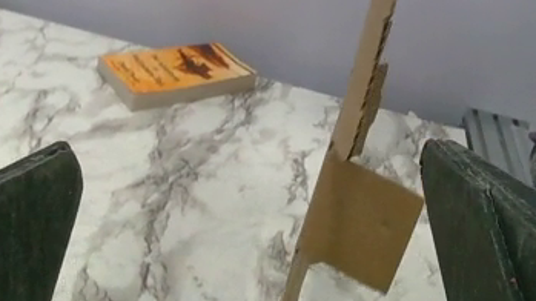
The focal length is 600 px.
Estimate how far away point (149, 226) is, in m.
0.55
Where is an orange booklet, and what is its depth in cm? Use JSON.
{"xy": [148, 79], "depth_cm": 73.3}
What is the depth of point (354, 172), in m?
0.21
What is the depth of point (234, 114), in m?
0.74
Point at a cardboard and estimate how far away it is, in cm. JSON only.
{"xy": [360, 220], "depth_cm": 21.7}
